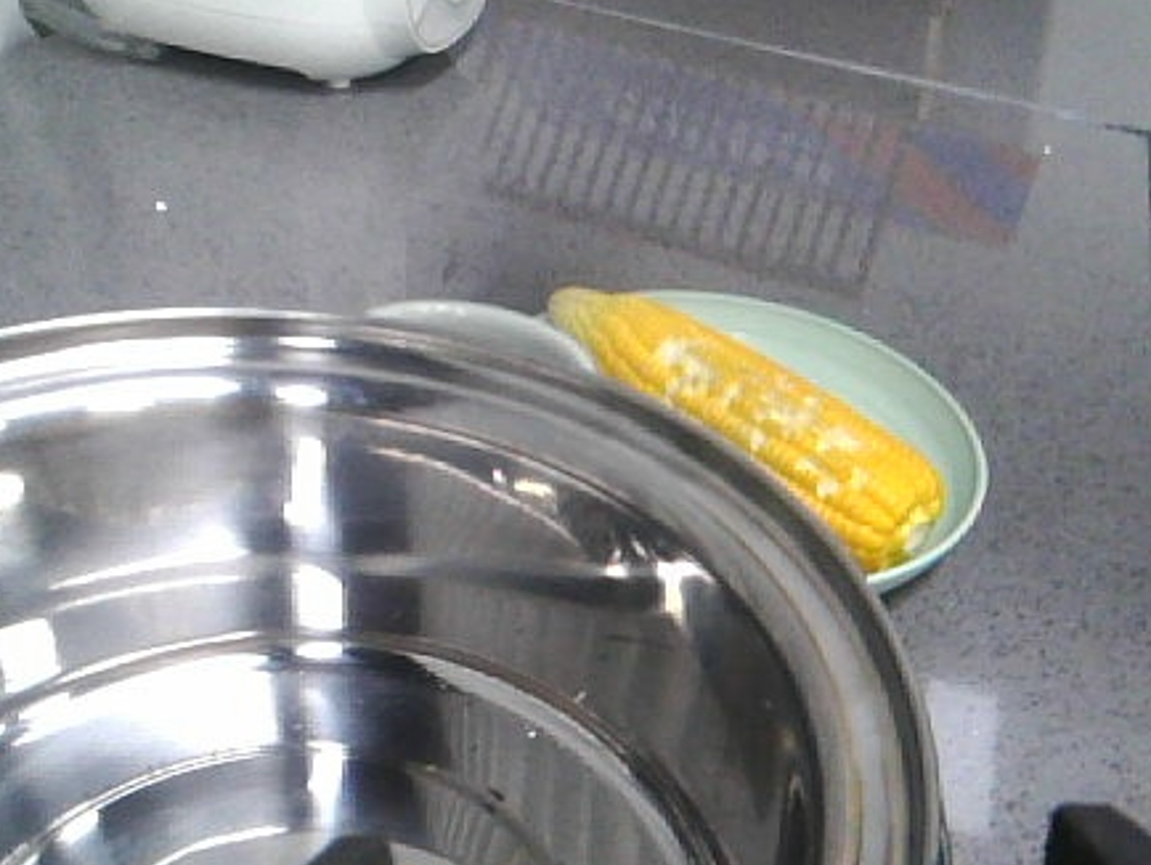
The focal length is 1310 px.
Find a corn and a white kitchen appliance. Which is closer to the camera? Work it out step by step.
Corn: pixel (879, 492), depth ≈ 44.4 cm
White kitchen appliance: pixel (335, 41), depth ≈ 71.3 cm
Depths: 44.4 < 71.3
Answer: corn
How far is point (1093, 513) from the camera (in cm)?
53.2
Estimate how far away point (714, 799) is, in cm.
28.2
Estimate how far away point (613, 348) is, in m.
0.499
